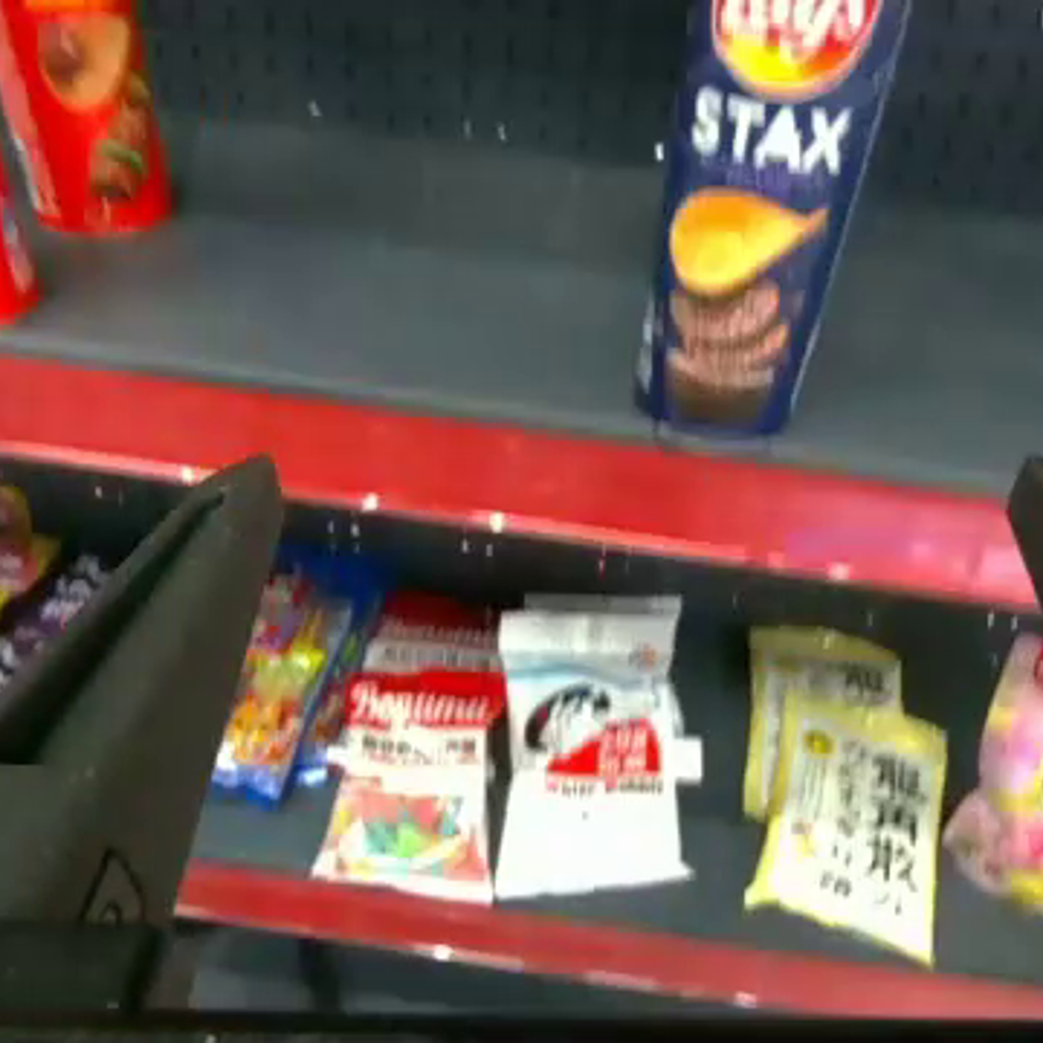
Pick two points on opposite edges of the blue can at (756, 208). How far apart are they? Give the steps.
True size ≈ 6.3 cm
Edges: (665, 193), (848, 225)
Size in pixels = sqrt((848 - 665)^2 + (225 - 193)^2) = 186 px
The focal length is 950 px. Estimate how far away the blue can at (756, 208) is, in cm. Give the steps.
Distance from the camera = focal length * true size / size in pixels = 950 * 6.3 / 186 = 32.2 cm
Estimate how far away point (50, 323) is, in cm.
40.2
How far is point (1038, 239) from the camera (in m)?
0.58
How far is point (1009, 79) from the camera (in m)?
0.56
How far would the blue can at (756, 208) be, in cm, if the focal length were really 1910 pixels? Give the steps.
Distance from the camera = focal length * true size / size in pixels = 1910 * 6.3 / 186 = 64.7 cm
